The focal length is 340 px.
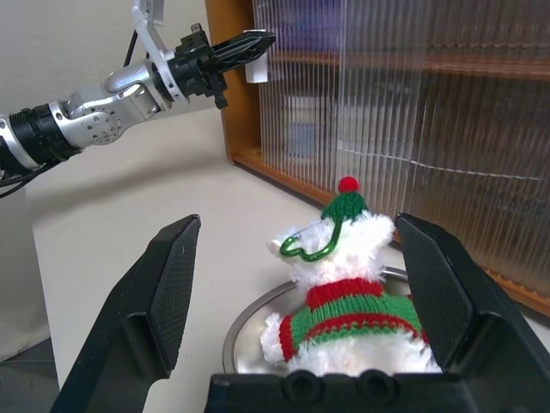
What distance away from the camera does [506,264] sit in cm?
25.7

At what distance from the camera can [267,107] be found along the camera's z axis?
41.8 cm

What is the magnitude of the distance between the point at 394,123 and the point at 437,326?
0.780 ft

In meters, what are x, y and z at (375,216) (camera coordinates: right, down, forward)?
(0.067, 0.007, 0.219)

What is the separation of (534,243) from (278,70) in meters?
0.290

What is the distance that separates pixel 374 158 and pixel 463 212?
0.088 m

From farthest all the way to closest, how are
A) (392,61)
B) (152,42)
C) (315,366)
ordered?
(152,42) > (392,61) > (315,366)

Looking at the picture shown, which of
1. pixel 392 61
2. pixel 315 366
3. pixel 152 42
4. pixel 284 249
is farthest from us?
pixel 152 42

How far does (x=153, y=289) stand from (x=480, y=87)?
9.83 inches

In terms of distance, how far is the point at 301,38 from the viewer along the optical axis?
34.1cm

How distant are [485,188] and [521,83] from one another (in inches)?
2.91

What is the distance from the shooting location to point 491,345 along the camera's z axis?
6.7 cm

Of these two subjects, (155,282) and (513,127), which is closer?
(155,282)

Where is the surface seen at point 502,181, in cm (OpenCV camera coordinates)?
(16.4, -1.7, 23.9)

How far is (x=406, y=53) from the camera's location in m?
0.259

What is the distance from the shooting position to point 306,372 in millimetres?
62

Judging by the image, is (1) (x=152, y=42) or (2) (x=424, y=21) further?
(1) (x=152, y=42)

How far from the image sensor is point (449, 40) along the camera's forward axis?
23.5 centimetres

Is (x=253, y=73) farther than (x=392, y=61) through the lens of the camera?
Yes

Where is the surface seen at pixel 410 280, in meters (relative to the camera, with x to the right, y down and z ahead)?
(0.041, 0.022, 0.099)

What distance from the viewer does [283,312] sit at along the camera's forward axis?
233mm

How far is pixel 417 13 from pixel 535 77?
0.092 m

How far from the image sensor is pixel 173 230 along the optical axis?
9.3 centimetres
